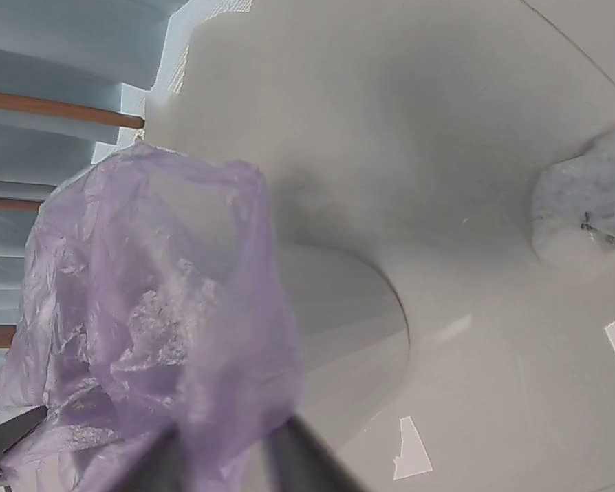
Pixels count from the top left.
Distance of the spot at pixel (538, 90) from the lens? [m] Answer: 0.261 m.
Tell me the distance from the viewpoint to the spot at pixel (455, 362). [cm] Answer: 29.8 cm.
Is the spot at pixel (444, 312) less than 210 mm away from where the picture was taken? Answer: No.
